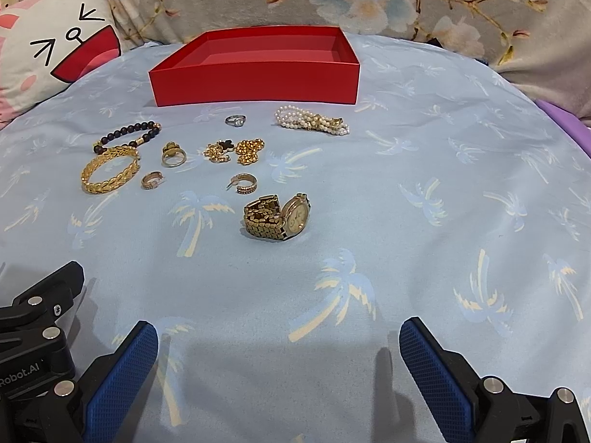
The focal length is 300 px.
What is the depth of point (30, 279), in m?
0.151
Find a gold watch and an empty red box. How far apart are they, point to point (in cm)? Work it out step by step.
Gold watch: pixel (278, 217), depth ≈ 16.6 cm
Empty red box: pixel (254, 80), depth ≈ 29.2 cm
Difference across the image ≈ 16.3 cm
Depth difference = 29.2 − 16.6 = 12.6 cm
Distance = √(difference across the image² + depth difference²) = √(16.3² + 12.6²) = 20.6 cm
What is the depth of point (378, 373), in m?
0.117
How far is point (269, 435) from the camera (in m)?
0.101
